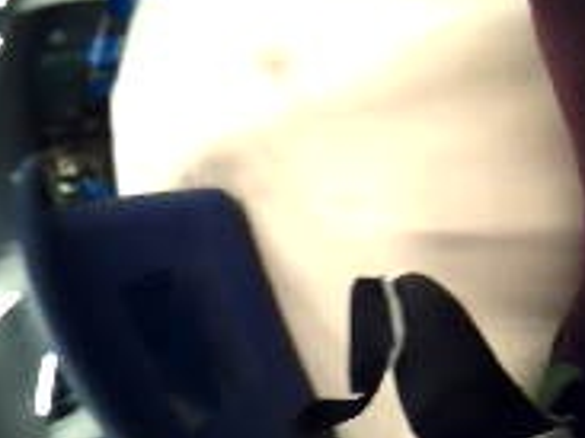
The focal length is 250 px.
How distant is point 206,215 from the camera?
4.87 inches

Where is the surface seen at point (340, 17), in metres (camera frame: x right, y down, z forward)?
(0.016, -0.075, 0.075)

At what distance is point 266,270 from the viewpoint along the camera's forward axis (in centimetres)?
13.6

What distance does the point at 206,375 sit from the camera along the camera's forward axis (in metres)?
0.10

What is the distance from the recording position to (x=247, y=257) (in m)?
0.13

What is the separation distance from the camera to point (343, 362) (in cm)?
11.5

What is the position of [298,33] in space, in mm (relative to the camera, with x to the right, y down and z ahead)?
(1, -78, 89)

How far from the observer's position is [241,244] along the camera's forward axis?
0.13 m

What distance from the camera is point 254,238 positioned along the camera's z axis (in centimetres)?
13.6

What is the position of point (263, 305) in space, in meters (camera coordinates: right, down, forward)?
(-0.016, 0.047, 0.130)

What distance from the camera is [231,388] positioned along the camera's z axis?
0.334 ft

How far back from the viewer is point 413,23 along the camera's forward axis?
5.9 centimetres
